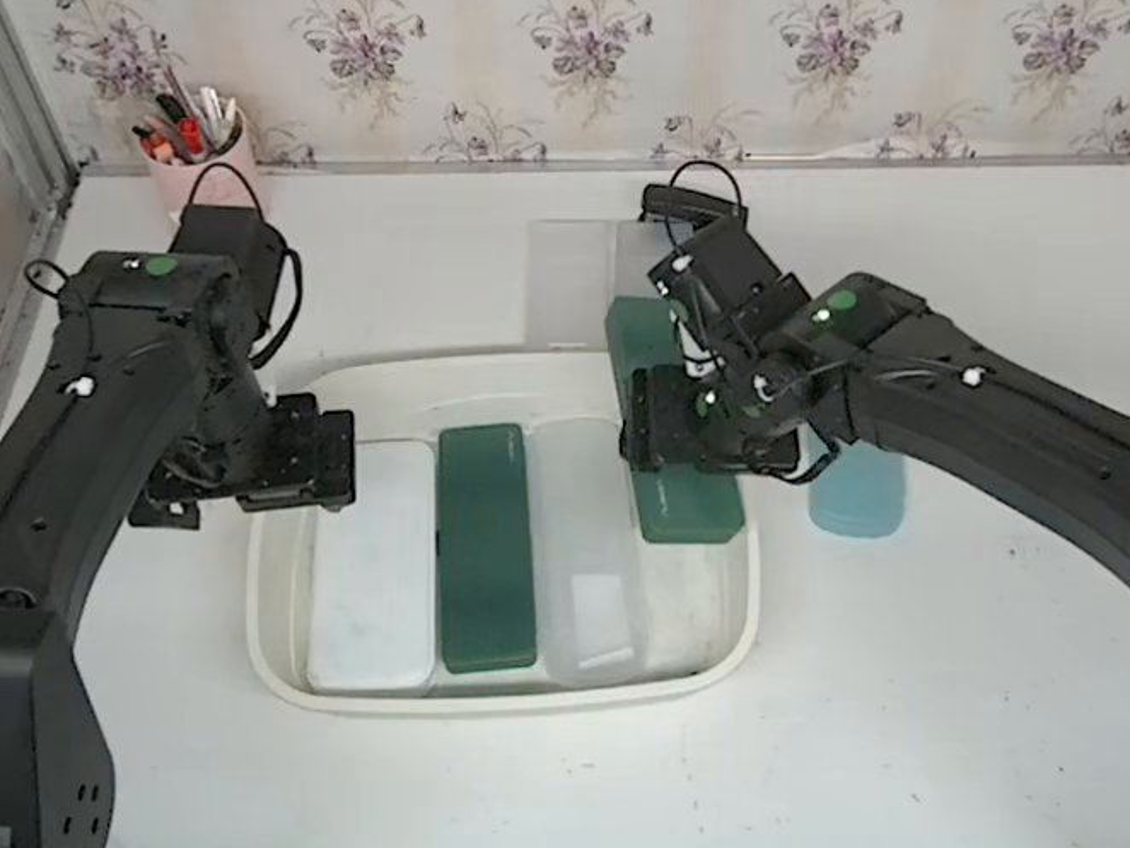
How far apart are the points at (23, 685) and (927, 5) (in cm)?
95.7
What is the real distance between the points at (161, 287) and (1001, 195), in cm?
87.3
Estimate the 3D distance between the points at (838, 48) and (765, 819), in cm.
68.6
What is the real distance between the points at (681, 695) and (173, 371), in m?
0.433
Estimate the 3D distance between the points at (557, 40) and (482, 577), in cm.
50.9
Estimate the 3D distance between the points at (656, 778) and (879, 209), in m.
0.599
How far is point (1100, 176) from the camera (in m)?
1.262
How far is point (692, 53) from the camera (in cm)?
118.0
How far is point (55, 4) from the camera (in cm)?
111.3
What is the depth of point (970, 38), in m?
1.177
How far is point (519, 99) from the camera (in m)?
1.216
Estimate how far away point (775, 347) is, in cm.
65.6
